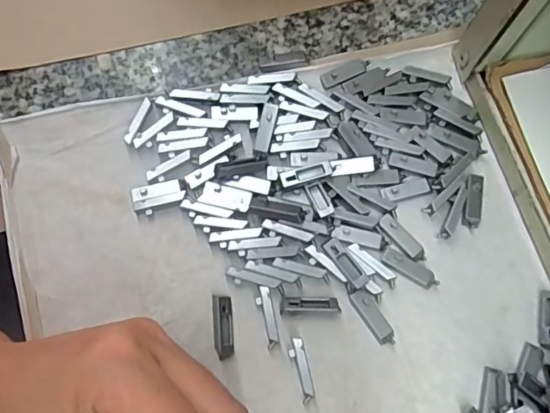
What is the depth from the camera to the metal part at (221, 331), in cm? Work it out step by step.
Opposite edges: (219, 295), (223, 360)
True size parallel to the image plane ~ 2.8 cm
Size in pixels = sqrt((223 - 219)**2 + (360 - 295)**2) = 65 px
Focal length ~ 520 px
Distance from the camera = focal length * true size / size in pixels = 520 * 2.8 / 65 = 22.4 cm
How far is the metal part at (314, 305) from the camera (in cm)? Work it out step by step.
Opposite edges: (280, 305), (339, 305)
True size parallel to the image plane ~ 2.6 cm
Size in pixels = 339 - 280 = 59 px
Distance from the camera = focal length * true size / size in pixels = 520 * 2.6 / 59 = 22.9 cm
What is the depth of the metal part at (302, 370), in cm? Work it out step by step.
Opposite edges: (292, 337), (309, 401)
True size parallel to the image plane ~ 2.8 cm
Size in pixels = sqrt((309 - 292)**2 + (401 - 337)**2) = 66 px
Distance from the camera = focal length * true size / size in pixels = 520 * 2.8 / 66 = 22.1 cm
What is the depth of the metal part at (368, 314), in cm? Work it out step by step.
Opposite edges: (356, 290), (392, 343)
True size parallel to the image plane ~ 2.8 cm
Size in pixels = sqrt((392 - 356)**2 + (343 - 290)**2) = 64 px
Distance from the camera = focal length * true size / size in pixels = 520 * 2.8 / 64 = 22.8 cm
